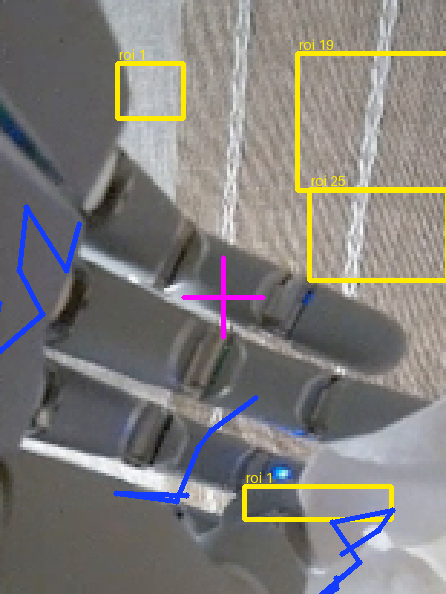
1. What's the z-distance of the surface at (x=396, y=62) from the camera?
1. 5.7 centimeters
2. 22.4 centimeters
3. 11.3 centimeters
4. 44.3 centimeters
4
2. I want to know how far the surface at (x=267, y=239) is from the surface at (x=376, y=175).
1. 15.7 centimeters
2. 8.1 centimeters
2
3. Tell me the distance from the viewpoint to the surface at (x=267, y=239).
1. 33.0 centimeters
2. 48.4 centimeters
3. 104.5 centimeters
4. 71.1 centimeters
2
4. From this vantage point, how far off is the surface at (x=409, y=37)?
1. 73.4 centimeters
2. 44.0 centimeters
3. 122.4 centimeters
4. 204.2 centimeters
2
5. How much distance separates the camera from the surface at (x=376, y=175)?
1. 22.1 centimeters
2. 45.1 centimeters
2
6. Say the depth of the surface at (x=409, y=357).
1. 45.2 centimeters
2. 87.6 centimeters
1
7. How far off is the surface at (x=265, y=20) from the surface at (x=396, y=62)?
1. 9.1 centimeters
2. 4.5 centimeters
1
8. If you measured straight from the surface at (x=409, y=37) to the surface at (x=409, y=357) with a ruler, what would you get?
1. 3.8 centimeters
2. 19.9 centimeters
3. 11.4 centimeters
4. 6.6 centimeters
2
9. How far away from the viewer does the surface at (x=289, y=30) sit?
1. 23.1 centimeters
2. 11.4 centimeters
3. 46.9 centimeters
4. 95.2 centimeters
3
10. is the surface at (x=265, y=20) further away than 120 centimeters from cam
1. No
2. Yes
1
